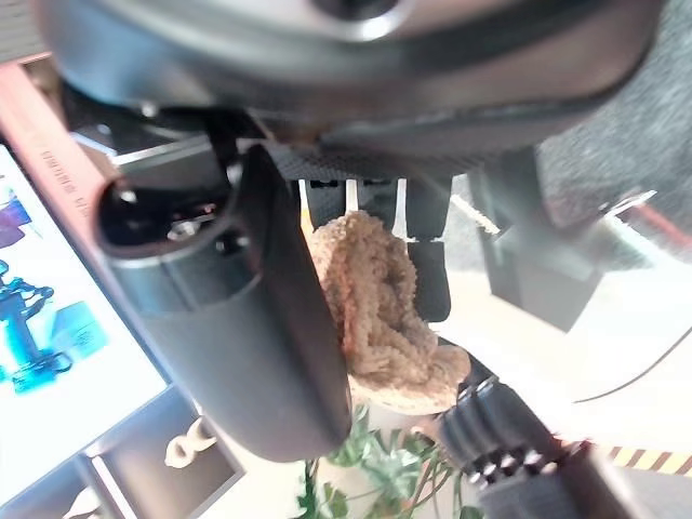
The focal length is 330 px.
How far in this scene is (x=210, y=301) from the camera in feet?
0.187

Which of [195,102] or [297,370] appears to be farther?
[297,370]

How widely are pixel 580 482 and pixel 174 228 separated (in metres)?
0.277

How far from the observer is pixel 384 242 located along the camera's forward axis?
0.404 ft

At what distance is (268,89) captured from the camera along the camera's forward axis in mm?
47

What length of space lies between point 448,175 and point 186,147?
0.058m

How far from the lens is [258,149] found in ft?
0.207

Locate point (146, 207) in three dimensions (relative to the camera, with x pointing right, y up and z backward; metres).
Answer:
(-0.036, 0.012, -0.061)

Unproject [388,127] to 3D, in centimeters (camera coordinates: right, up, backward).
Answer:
(0.8, 2.4, -5.6)

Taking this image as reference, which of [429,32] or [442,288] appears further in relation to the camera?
[442,288]

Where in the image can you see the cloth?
(378, 303)

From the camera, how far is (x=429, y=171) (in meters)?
0.076

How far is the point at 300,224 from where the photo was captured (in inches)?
2.90

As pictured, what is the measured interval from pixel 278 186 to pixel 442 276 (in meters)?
0.088

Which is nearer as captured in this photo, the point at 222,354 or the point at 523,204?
the point at 222,354

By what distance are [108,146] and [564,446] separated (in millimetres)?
288

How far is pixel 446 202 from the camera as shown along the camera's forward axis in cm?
12.1

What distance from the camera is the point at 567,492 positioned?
0.210 metres
